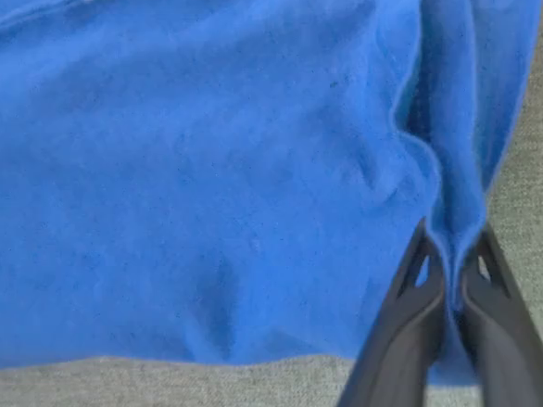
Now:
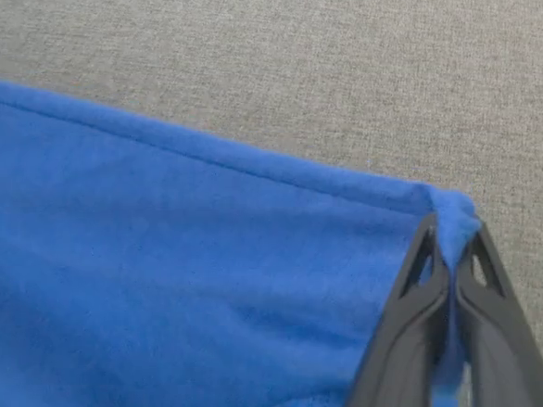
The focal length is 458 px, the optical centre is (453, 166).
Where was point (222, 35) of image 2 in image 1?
out of view
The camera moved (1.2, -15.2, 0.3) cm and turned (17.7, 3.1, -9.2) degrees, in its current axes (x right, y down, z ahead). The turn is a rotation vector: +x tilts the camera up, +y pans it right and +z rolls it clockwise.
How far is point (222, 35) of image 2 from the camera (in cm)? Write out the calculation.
Match in image 1: out of view, so can't triangulate
Estimated depth ≈ 22.5 cm
